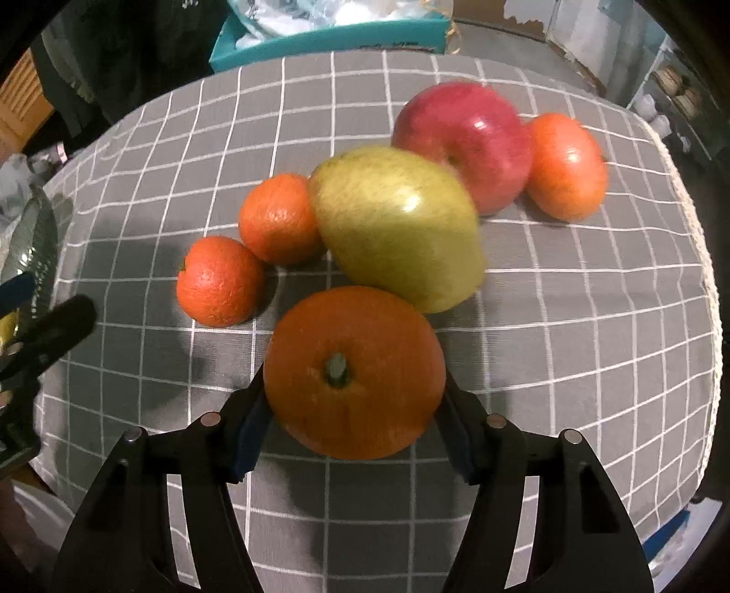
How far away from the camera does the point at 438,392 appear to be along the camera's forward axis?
8.8 centimetres

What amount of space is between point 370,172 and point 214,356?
0.119 meters

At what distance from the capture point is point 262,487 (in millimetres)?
109

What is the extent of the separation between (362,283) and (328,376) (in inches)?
1.60

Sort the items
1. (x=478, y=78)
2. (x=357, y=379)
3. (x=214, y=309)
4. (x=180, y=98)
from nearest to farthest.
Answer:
(x=357, y=379) < (x=214, y=309) < (x=478, y=78) < (x=180, y=98)

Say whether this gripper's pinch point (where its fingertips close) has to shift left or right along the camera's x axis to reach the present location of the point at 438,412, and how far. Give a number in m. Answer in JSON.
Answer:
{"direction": "right", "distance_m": 0.030}

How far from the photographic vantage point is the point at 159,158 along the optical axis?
17.2 cm

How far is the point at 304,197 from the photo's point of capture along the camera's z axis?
116 millimetres

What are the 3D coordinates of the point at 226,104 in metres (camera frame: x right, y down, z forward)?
(-0.106, -0.158, 0.176)

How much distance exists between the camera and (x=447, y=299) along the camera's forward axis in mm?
108

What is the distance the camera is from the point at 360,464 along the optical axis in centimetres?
11.3

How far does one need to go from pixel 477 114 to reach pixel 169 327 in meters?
0.193

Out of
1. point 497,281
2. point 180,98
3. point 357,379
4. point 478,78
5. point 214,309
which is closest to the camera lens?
point 357,379

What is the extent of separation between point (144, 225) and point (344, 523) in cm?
22.4

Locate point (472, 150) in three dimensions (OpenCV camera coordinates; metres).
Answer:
(0.050, -0.060, 0.098)

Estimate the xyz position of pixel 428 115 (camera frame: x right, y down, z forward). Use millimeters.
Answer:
(32, -76, 99)

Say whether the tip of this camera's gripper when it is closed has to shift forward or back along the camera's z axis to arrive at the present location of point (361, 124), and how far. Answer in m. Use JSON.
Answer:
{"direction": "forward", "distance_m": 0.038}

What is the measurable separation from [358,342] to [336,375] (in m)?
0.012

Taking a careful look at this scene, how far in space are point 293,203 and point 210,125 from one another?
0.148 metres

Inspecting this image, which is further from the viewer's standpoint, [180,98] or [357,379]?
[180,98]

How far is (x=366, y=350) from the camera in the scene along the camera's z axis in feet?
0.269

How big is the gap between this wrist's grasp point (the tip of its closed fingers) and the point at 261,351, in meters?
0.049

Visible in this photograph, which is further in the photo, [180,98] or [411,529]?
[180,98]

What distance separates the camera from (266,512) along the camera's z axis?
0.103 metres

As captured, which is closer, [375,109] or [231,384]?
[231,384]

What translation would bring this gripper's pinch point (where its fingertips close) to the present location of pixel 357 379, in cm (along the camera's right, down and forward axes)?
(0.0, -1.2, -5.0)

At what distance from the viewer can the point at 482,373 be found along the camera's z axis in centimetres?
12.4
